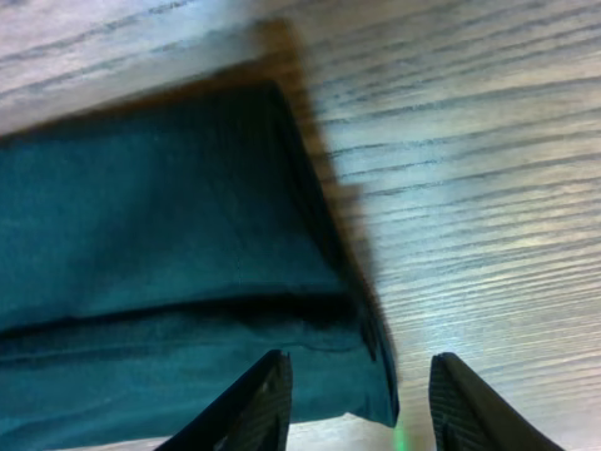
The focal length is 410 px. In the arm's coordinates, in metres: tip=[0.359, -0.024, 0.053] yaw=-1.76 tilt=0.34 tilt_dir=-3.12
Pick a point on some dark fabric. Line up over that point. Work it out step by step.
Dark fabric: pixel (155, 264)
Where the gripper would land: (347, 207)
Error right in the picture ≈ -0.071 m
Error up in the picture ≈ -0.023 m
Picture right, in the arm's axes = (cos(yaw), sin(yaw)) = (cos(-1.76), sin(-1.76)) = (-0.188, -0.982)
Picture up, in the arm's axes = (-sin(yaw), cos(yaw)) = (0.982, -0.188)
Move = error right × picture right + error up × picture up = -0.071 × (-0.188, -0.982) + (-0.023) × (0.982, -0.188) = (-0.009, 0.074) m
Goal = tip + move = (0.359, -0.024) + (-0.009, 0.074) = (0.350, 0.050) m
Distance to move = √((-0.009)² + 0.074²) = 0.075 m
Lined up before the move (within 0.02 m)? 0.075 ≥ 0.02, so no
